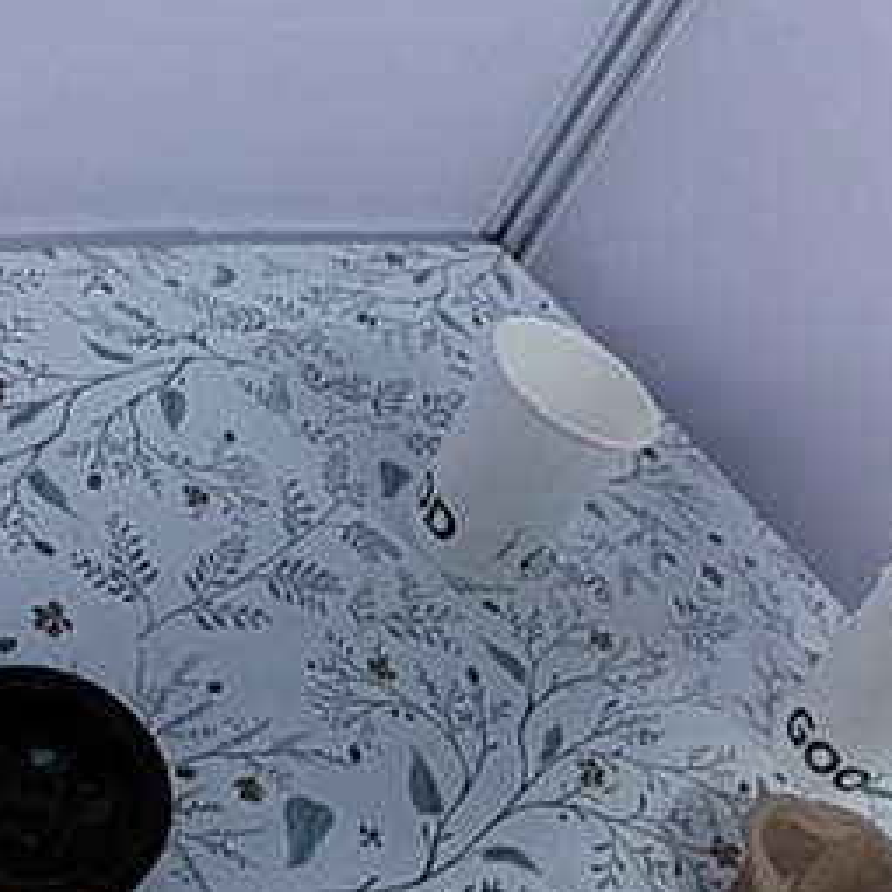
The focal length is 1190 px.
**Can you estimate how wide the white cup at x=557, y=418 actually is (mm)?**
Maybe 69mm.

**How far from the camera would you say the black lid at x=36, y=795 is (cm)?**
Estimated at 37.6cm.

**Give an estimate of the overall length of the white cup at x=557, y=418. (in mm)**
around 128mm

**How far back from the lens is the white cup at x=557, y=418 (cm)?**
49.9cm.

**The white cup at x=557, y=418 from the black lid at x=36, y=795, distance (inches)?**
That's roughly 10.2in.

